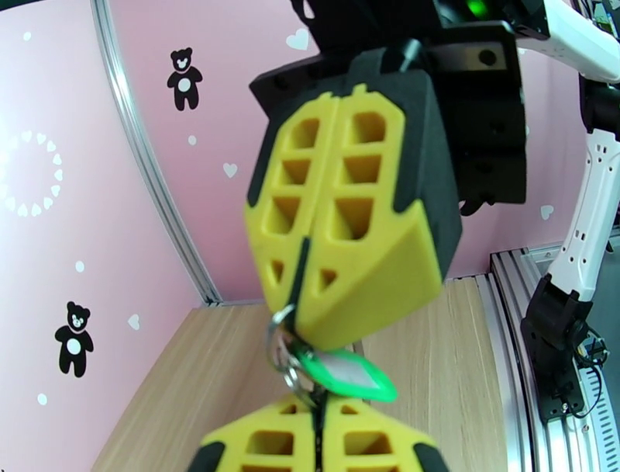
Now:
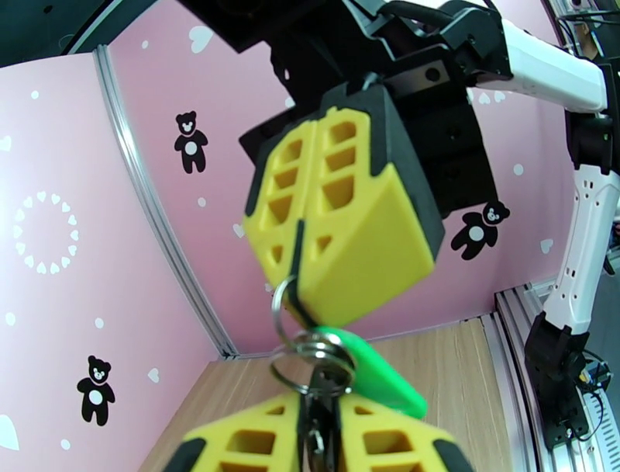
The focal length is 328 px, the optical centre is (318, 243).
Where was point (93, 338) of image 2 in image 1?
[72, 284]
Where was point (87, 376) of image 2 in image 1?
[66, 323]
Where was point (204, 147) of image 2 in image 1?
[198, 84]
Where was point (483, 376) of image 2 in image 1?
[477, 338]
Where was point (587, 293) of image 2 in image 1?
[595, 259]
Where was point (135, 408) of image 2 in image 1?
[114, 358]
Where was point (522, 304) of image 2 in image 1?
[519, 268]
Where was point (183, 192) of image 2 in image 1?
[173, 129]
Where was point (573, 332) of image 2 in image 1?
[581, 298]
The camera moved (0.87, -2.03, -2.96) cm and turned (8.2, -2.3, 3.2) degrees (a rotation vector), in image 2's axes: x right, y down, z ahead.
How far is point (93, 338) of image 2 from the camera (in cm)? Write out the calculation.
Match in image 1: (72, 284)
Lens distortion: too large to triangulate
Depth ≈ 52.5 cm
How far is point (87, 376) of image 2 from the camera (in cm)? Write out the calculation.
Match in image 1: (66, 323)
Lens distortion: too large to triangulate
Depth ≈ 47.9 cm
